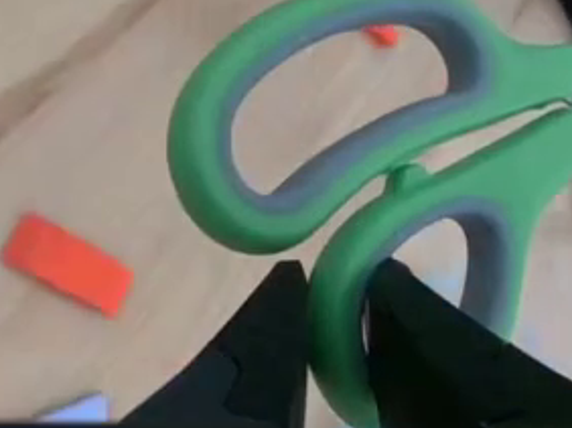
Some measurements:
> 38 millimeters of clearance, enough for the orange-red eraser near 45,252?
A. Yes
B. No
A.
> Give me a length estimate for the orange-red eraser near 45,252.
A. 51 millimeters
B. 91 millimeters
A.
